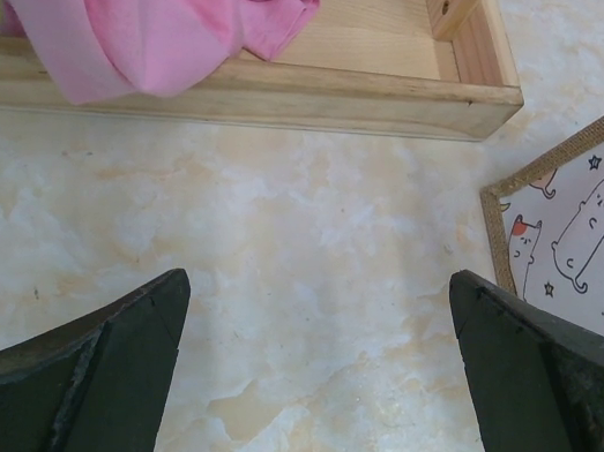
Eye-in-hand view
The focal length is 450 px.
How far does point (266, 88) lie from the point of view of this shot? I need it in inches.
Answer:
11.2 inches
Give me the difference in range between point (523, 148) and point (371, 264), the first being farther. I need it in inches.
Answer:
2.6 inches
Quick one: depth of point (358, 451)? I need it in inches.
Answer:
10.4 inches
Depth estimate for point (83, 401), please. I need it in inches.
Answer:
3.4 inches
